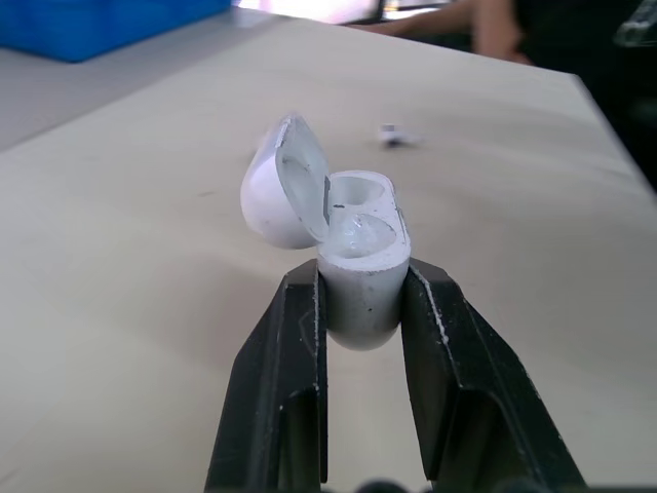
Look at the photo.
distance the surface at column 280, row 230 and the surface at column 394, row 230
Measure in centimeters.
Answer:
2.6
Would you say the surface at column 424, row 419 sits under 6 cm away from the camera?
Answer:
no
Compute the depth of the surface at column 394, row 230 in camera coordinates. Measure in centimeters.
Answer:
8.8
